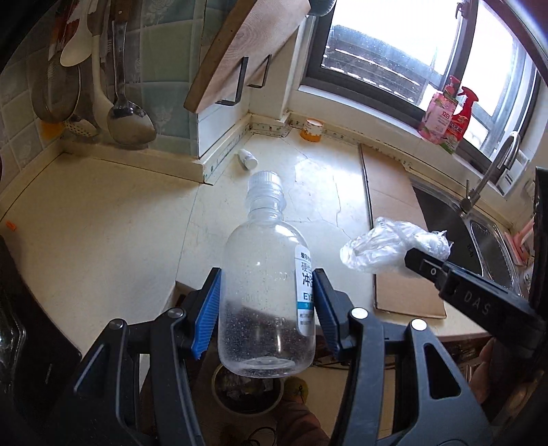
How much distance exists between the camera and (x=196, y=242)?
0.266 metres

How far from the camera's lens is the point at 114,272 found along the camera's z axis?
21.0 centimetres

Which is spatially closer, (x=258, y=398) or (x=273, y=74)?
(x=273, y=74)

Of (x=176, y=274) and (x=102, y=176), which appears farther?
(x=102, y=176)

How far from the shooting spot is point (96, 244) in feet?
0.741

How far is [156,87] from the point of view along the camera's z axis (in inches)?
9.99

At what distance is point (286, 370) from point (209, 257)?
193 millimetres

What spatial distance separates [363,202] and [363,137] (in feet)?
1.029

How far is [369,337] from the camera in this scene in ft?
0.202

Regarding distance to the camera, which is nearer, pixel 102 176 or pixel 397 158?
pixel 102 176

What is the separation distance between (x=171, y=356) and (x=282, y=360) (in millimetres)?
52

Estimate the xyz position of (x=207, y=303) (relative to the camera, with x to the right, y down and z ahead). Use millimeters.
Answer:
(-28, 38, 89)

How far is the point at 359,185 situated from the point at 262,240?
381mm

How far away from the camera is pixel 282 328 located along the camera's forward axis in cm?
8.9

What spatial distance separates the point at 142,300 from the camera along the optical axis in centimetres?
20.0

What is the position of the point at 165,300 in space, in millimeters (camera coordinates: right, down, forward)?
(-120, 92, 210)

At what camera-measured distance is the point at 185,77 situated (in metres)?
0.240

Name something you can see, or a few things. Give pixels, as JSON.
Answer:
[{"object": "clear plastic bottle", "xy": [264, 285]}]
